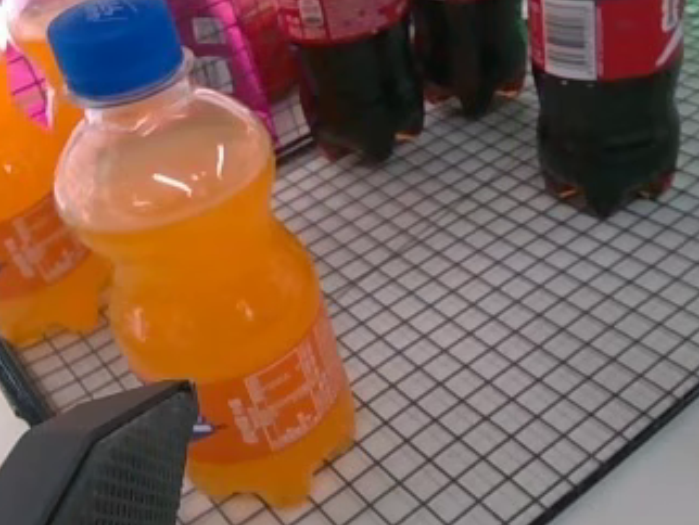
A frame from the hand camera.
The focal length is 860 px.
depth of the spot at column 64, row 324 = 38 cm
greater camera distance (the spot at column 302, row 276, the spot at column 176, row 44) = the spot at column 302, row 276
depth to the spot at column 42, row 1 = 32 cm
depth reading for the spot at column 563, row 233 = 36 cm
